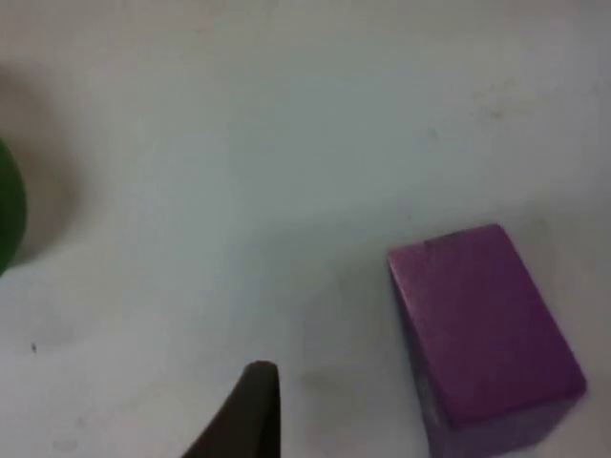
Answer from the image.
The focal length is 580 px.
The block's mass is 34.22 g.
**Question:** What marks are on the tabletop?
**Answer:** The tabletop has a few small dark specks and faint smudges.

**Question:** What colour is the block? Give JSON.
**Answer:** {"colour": "purple"}

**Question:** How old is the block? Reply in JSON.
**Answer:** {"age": null, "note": "can't tell from the photo"}

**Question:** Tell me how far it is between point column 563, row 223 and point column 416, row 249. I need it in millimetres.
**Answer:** 41 mm

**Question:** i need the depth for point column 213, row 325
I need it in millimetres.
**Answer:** 143 mm

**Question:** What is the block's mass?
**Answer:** The block's mass is 34.22 g.

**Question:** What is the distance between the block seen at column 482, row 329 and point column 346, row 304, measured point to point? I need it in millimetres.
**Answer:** 34 mm

